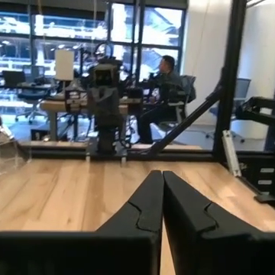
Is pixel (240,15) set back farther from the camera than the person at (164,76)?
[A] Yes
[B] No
[B] No
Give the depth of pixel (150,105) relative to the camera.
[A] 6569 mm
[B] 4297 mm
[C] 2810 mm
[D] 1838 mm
[C] 2810 mm
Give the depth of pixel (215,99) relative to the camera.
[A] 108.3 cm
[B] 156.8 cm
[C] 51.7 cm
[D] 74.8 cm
[D] 74.8 cm
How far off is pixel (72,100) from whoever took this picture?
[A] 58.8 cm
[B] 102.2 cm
[A] 58.8 cm
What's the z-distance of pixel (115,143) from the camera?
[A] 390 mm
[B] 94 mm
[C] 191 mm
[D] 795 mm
[D] 795 mm
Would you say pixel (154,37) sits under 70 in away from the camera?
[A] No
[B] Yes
[A] No
